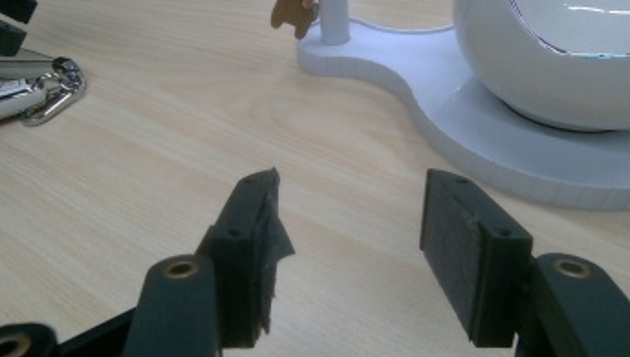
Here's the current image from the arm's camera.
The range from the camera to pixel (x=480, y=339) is 7.7 centimetres.
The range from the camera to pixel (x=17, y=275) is 19.1 centimetres.
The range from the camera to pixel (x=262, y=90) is 27.4 centimetres.
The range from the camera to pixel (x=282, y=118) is 25.2 centimetres.
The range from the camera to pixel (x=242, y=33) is 33.1 centimetres.
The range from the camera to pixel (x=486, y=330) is 7.6 centimetres.
